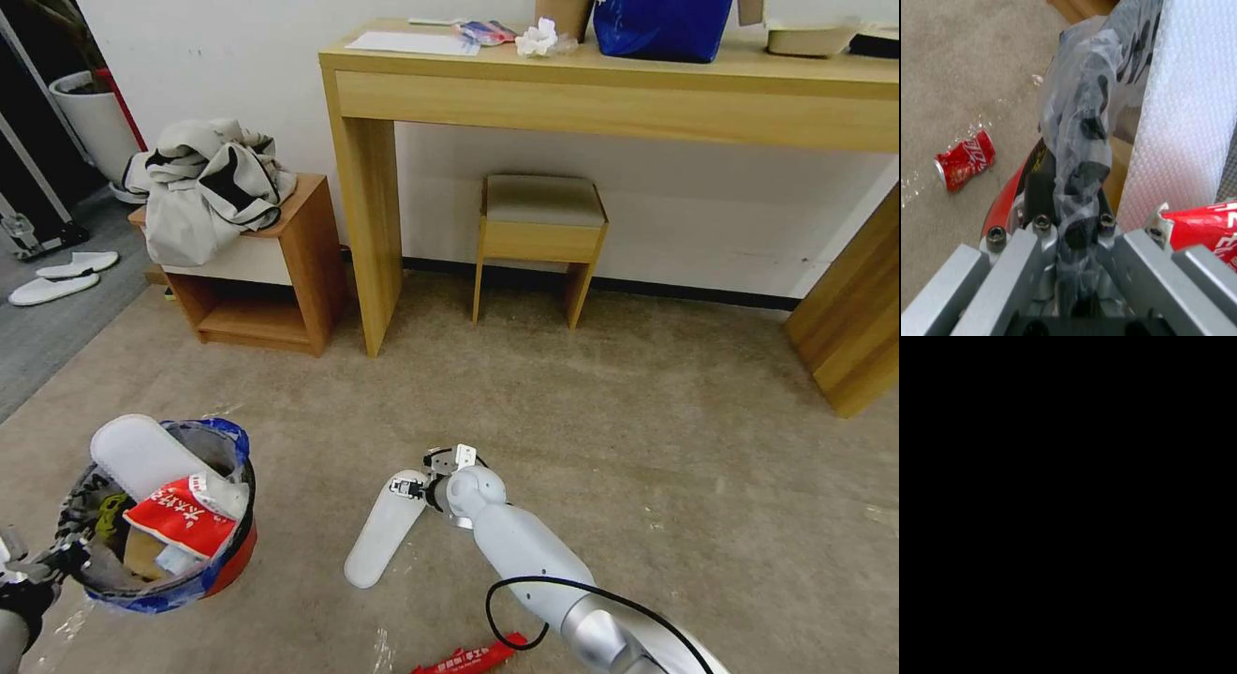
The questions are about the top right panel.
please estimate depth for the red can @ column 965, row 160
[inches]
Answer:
19.0 inches
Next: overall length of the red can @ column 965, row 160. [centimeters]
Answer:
11.9 centimeters
